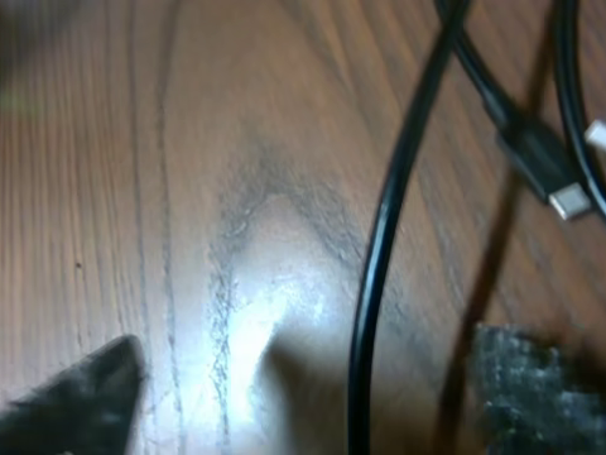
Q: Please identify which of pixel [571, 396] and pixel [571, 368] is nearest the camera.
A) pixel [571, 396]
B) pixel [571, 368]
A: A) pixel [571, 396]
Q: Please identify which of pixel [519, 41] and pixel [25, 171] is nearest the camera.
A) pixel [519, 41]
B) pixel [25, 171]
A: A) pixel [519, 41]
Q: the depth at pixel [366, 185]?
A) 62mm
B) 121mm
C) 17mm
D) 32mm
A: B) 121mm
